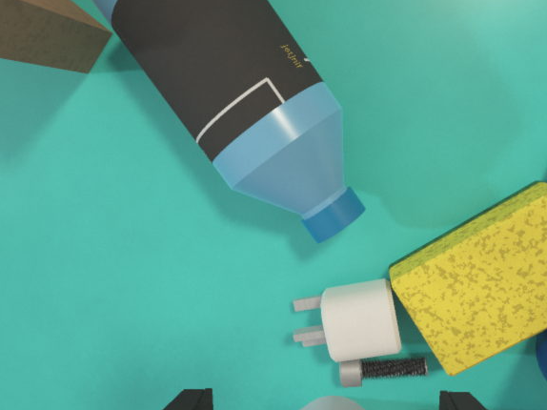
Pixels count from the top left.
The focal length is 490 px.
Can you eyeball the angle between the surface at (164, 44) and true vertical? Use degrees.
about 69°
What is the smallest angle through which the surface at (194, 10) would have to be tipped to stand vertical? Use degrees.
about 77°
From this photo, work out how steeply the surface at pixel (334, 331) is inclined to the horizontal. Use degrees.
about 1°
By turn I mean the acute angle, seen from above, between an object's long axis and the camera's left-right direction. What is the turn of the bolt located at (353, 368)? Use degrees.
about 7°
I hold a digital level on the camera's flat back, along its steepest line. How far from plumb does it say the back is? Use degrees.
about 76°
